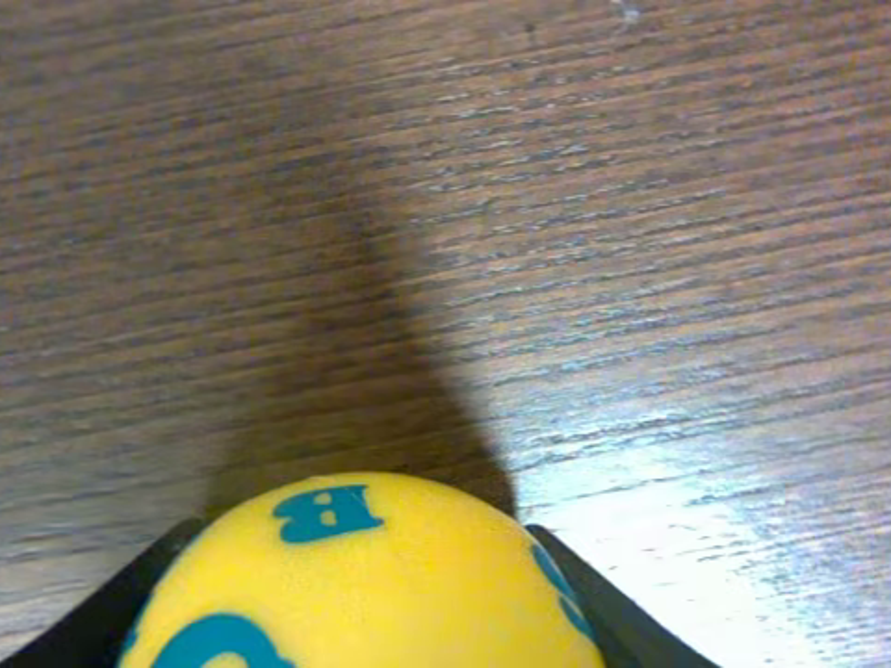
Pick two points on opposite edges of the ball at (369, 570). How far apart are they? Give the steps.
Real span ≈ 4.7 cm
Edges: (167, 570), (557, 570)
Apparent span = 557 - 167 = 390 px
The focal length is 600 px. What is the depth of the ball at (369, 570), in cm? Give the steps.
Distance from the camera = focal length · real span / apparent span = 600 · 4.7 / 390 = 7.2 cm
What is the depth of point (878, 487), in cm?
10.3
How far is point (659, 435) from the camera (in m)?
0.10
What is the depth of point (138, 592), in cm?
6.9
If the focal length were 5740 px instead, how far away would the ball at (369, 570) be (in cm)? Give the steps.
Distance from the camera = focal length · real span / apparent span = 5740 · 4.7 / 390 = 69.2 cm
